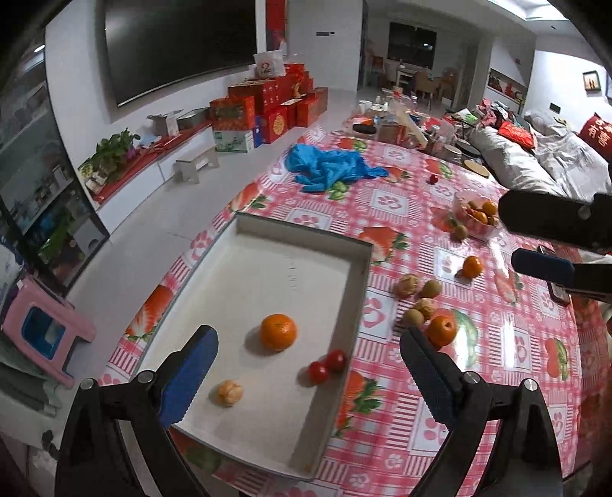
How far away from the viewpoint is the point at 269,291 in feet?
0.96

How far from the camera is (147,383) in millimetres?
60

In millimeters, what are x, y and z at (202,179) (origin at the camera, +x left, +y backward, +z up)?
(755, -1491, 584)

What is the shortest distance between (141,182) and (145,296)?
782 millimetres

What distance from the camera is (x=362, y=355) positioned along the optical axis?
0.806ft

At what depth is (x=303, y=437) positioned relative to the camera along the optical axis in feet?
0.61

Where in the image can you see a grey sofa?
(535, 159)

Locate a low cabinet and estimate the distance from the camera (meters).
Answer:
(152, 163), 1.194 meters

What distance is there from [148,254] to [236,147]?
115.1 cm

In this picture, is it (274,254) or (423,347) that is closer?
(423,347)

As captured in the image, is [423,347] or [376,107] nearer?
[423,347]

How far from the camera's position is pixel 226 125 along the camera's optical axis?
1579mm

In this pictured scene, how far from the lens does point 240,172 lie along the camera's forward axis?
1.54m

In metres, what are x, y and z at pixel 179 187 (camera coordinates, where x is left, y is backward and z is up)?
(0.908, -1.433, 0.528)

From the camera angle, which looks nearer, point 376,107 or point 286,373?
point 286,373

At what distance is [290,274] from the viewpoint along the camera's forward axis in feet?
1.02

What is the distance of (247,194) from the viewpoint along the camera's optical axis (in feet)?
1.28

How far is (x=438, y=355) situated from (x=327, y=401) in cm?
17.0

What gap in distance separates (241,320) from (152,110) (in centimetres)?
188.2
